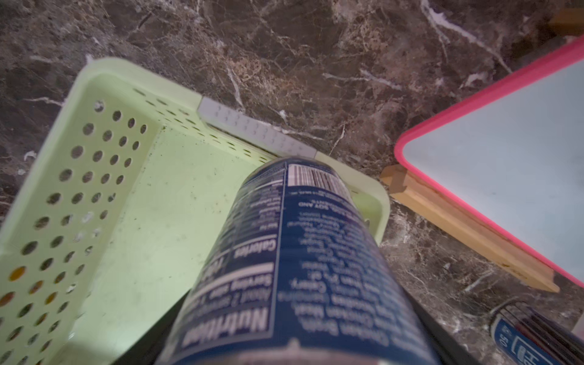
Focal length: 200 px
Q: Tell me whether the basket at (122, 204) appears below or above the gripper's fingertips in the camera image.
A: Above.
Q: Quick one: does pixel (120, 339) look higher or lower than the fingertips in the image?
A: Lower.
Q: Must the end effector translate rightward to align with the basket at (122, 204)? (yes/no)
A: No.
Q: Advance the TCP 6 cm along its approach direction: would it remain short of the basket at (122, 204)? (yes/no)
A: Yes.
